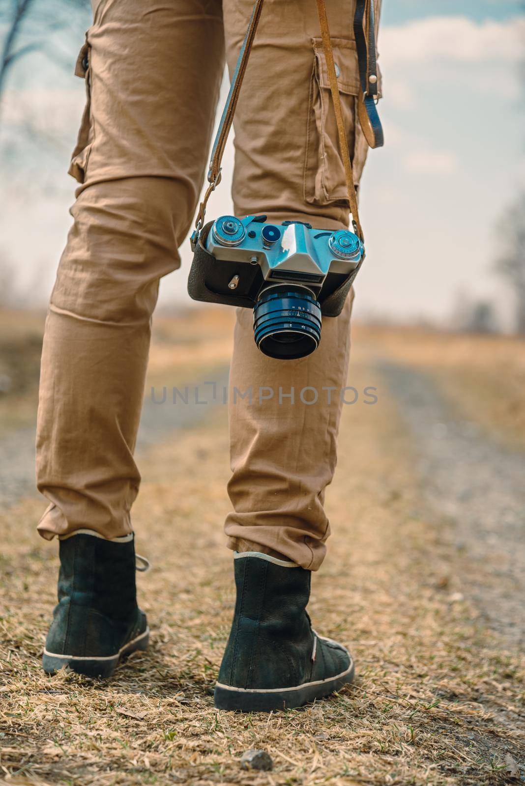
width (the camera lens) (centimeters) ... 6.3
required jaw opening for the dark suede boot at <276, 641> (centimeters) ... 11.4
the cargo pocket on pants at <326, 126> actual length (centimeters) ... 16.5
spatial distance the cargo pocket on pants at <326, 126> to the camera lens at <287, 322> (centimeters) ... 21.0
